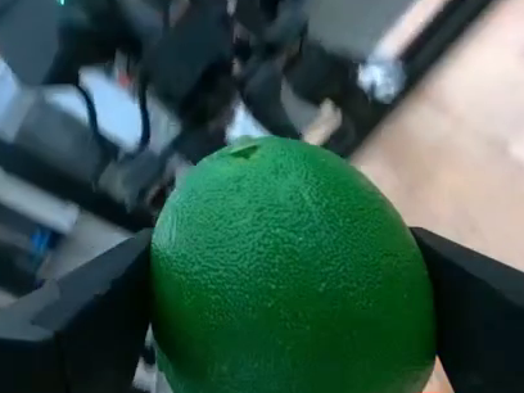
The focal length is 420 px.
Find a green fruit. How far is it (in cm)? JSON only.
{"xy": [296, 314], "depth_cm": 7.6}
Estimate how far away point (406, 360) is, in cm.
8.0
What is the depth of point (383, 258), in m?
0.080
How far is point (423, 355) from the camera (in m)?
0.082
